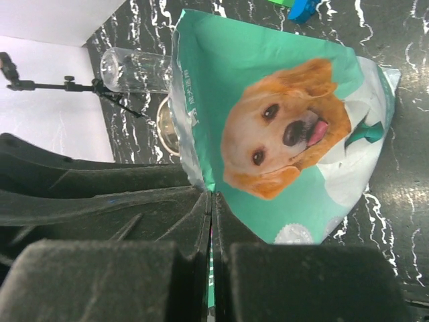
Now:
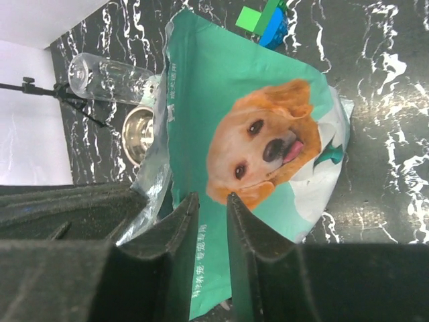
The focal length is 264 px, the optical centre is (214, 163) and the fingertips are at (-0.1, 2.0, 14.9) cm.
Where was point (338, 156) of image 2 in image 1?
[376, 134]
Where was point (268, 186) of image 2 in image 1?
[292, 170]
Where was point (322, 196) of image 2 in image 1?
[358, 179]
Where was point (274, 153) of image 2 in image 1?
[295, 137]
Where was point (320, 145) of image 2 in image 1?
[350, 124]
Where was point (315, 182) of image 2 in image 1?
[348, 164]
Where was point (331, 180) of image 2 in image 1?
[369, 160]
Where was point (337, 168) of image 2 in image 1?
[376, 146]
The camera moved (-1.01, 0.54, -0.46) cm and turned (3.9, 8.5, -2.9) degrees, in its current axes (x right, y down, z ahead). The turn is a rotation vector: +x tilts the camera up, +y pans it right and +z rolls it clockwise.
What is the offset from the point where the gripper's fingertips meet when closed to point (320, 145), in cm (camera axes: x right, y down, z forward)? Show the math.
Same point in image 1: (350, 124)
Lens distortion: too large to triangulate
Depth ≈ 24.6 cm
Right of the camera = (x - centre x) × depth / focal length = (320 - 214) × 24.6 / 264 = 9.9 cm
Down from the camera = (y - centre y) × depth / focal length = (145 - 163) × 24.6 / 264 = -1.7 cm
From the fingertips = (right, down, depth) - fingertips = (9.9, -1.7, 24.6) - (-0.1, 2.0, 14.9) = (10.0, -3.7, 9.7) cm
If I closed now, would that point be between the fingertips? no
